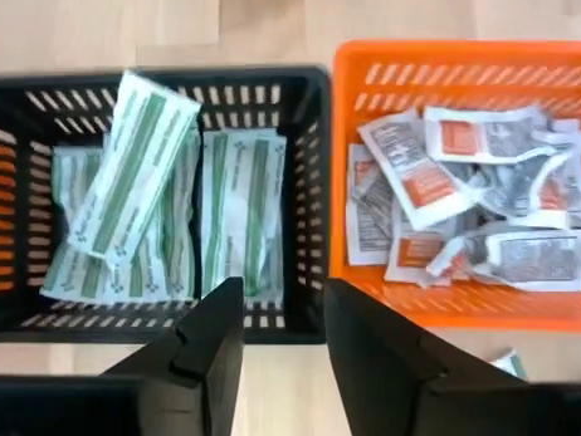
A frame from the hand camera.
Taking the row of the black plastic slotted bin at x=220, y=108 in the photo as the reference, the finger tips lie below it.
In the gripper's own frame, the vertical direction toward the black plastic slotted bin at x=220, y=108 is up.
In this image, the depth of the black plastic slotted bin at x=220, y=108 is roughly 18.8 cm.
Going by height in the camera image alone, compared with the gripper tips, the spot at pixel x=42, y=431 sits lower.
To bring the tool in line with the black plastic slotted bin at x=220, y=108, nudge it left.
